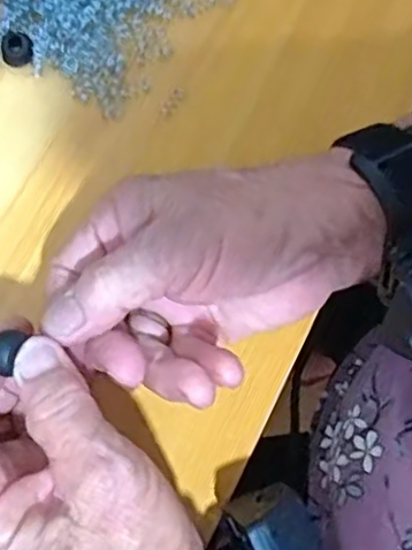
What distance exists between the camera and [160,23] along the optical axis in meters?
0.360

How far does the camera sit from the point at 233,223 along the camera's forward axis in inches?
10.46

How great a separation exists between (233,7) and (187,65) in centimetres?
4.4

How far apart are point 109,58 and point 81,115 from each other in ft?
0.112

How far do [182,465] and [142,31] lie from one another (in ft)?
0.718

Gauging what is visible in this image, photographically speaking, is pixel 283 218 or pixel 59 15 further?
pixel 59 15

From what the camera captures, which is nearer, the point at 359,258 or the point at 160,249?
the point at 160,249

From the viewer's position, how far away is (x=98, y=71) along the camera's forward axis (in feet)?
1.149

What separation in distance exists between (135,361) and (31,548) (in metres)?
0.076

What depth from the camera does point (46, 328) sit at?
0.892 ft

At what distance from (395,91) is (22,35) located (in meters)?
0.198

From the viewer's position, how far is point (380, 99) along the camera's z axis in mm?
367

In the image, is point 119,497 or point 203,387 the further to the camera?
point 203,387

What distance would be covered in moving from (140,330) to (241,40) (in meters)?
0.171

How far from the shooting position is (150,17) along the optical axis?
0.360m

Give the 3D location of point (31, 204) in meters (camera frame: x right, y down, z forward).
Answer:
(-0.087, -0.035, 0.340)

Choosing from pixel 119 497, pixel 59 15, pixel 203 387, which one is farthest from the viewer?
pixel 59 15

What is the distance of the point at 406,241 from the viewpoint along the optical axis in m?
0.284

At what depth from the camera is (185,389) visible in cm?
26.6

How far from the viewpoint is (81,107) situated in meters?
0.350

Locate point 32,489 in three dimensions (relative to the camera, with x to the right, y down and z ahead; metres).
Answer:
(-0.063, 0.077, 0.253)

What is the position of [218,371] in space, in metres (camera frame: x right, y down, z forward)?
(0.004, 0.035, 0.264)

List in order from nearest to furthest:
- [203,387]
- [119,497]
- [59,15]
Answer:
[119,497]
[203,387]
[59,15]
